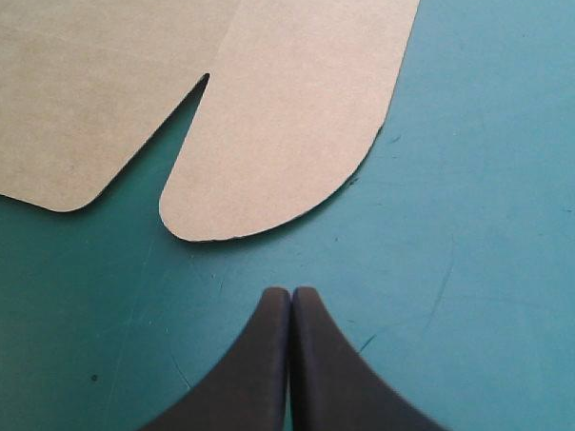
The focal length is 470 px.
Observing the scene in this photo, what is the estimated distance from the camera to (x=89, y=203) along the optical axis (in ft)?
0.81

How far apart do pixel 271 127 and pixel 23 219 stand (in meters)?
0.14

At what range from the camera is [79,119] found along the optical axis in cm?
26.5

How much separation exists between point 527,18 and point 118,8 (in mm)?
250

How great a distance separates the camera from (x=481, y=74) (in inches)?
10.52

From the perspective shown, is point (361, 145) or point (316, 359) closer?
point (316, 359)

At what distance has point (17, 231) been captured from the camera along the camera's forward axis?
245mm

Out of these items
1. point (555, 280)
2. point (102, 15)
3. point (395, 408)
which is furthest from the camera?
point (102, 15)

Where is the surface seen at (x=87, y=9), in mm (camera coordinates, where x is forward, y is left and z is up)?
(292, 126, 130)

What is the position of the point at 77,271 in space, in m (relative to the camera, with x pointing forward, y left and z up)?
(0.237, 0.105, -0.028)

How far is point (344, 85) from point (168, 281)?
0.14 meters

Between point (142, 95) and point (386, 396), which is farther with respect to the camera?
point (142, 95)

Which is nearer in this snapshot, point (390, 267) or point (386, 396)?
point (386, 396)

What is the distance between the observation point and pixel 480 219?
239 millimetres

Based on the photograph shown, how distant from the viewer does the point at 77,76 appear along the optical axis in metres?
0.28

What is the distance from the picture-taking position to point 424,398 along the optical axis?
21.2cm

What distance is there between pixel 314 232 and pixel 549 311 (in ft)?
0.38

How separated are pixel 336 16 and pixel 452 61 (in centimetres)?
7.4

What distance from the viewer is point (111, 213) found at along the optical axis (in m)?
0.25

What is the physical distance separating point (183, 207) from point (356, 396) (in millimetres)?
182

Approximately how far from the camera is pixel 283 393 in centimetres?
7.8

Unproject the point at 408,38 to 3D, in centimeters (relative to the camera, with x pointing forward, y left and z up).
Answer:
(27.7, -7.2, 10.5)

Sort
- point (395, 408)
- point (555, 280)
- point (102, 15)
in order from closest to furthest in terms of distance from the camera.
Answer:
1. point (395, 408)
2. point (555, 280)
3. point (102, 15)
